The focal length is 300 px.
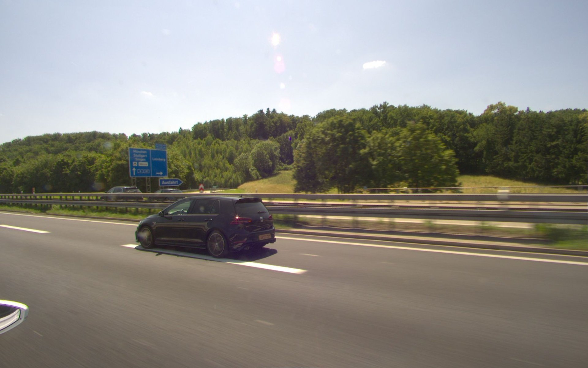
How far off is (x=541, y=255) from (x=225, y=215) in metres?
7.72

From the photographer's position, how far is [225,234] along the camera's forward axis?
686cm

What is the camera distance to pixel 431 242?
29.6ft

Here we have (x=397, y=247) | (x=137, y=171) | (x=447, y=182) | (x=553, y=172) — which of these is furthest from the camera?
(x=553, y=172)

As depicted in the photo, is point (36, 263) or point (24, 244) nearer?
point (36, 263)

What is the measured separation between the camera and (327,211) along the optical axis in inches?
456

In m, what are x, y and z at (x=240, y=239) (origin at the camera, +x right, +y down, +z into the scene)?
(-1.23, 1.08, 6.79)

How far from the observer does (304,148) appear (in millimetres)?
39267

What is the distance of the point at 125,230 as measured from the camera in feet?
40.4

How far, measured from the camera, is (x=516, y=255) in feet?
23.7

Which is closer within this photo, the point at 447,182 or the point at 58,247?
the point at 58,247

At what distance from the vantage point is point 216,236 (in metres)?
6.92

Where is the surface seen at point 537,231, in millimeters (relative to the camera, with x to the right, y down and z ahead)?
(7432, 1212, 9188)

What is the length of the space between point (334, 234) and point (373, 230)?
154cm

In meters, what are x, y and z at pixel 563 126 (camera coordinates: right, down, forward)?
(69.20, -15.44, 77.18)

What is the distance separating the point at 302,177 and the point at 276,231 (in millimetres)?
32843

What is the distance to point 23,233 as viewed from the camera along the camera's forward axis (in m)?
11.6

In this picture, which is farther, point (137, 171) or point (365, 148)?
point (137, 171)

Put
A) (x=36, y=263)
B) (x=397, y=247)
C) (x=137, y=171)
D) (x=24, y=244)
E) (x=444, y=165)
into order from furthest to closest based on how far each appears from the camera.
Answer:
(x=137, y=171) > (x=444, y=165) > (x=24, y=244) > (x=397, y=247) > (x=36, y=263)

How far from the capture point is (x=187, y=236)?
24.7ft

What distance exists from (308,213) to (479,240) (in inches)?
229

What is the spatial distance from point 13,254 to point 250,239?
5.99m

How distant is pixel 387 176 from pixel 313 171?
9.19m
